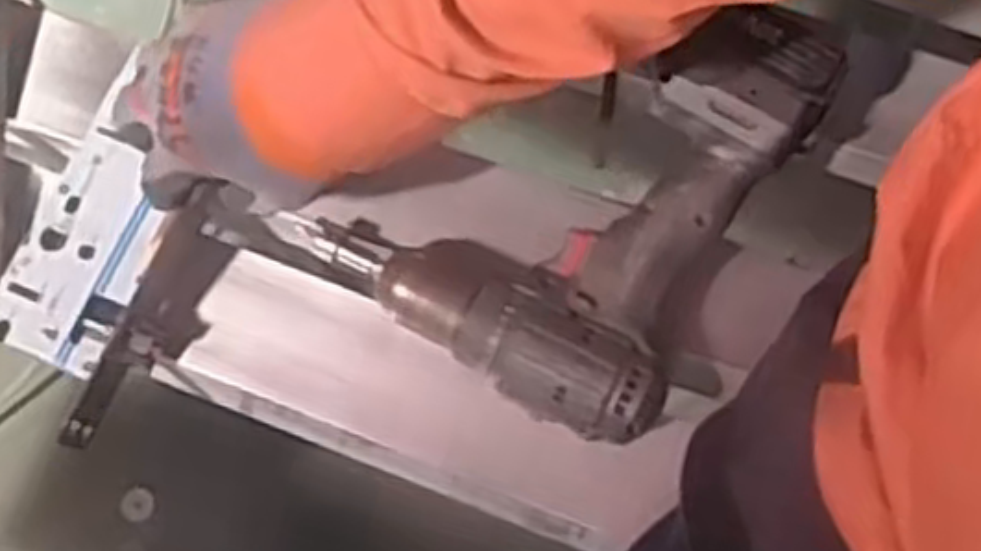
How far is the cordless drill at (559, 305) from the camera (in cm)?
65.5
